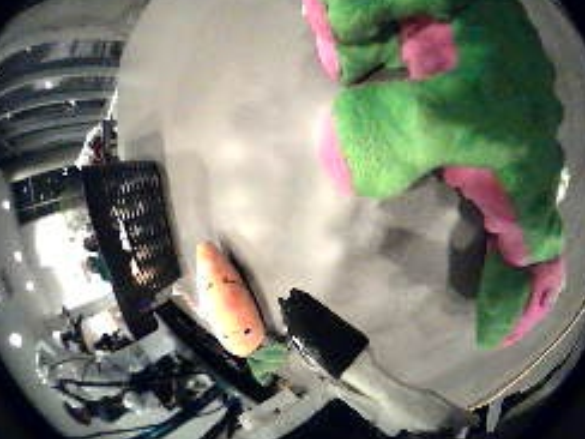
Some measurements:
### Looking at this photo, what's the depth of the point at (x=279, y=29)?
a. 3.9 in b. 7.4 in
a

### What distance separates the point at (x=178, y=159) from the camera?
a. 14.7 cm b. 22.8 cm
b

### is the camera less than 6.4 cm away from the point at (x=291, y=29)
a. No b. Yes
a

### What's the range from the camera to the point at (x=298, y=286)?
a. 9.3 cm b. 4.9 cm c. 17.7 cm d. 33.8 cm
c

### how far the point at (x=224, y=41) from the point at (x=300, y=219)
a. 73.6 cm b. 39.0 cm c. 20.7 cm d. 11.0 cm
c

